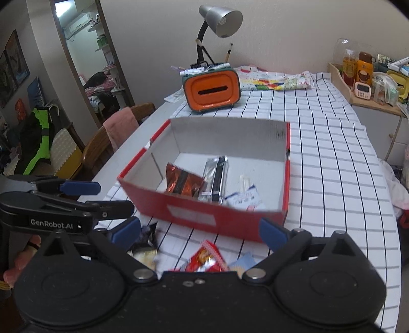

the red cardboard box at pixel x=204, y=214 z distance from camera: 27.3 centimetres
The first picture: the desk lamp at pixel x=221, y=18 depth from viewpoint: 50.7 centimetres
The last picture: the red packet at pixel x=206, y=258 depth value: 25.2 centimetres
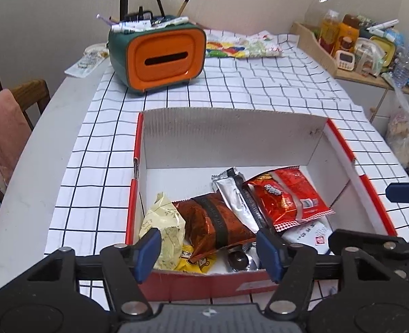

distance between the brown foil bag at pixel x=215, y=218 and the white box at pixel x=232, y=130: 14.0 centimetres
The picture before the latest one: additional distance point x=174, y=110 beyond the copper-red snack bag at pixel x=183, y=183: 38.3 centimetres
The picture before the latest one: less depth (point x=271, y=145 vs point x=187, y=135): point x=271, y=145
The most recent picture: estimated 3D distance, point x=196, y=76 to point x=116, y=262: 54.9 centimetres
